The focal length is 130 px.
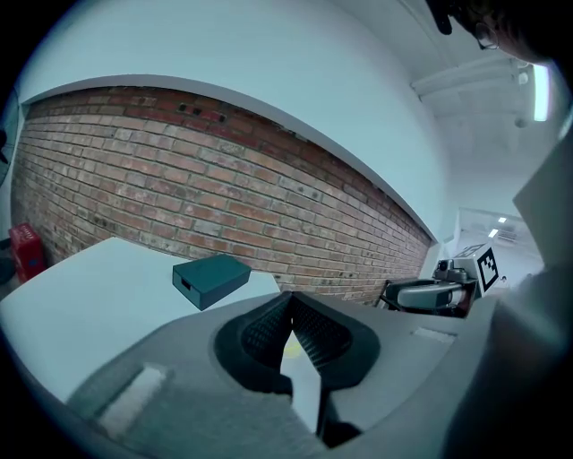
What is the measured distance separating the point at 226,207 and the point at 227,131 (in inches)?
12.78

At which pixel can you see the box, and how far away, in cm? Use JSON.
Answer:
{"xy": [209, 278], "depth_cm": 35.4}

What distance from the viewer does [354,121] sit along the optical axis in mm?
515

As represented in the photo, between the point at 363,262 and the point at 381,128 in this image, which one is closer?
the point at 381,128

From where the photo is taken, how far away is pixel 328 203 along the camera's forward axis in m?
0.71

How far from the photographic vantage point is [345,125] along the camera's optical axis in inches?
19.74

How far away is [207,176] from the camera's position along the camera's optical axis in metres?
0.48

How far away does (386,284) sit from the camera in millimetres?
1156

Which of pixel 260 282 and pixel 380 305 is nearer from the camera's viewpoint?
pixel 260 282

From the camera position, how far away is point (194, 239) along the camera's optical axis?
50.6 cm

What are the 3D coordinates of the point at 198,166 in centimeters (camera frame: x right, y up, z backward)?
(-35.8, 24.6, -45.7)

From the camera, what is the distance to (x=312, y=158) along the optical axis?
0.62 m

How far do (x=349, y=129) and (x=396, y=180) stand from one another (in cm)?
47.4

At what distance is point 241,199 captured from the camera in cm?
54.7

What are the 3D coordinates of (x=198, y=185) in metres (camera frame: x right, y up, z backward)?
(-0.359, 0.171, -0.472)

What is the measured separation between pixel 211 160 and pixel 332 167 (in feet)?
1.93

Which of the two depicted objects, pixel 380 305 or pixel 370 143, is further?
pixel 380 305

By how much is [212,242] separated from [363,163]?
0.80m
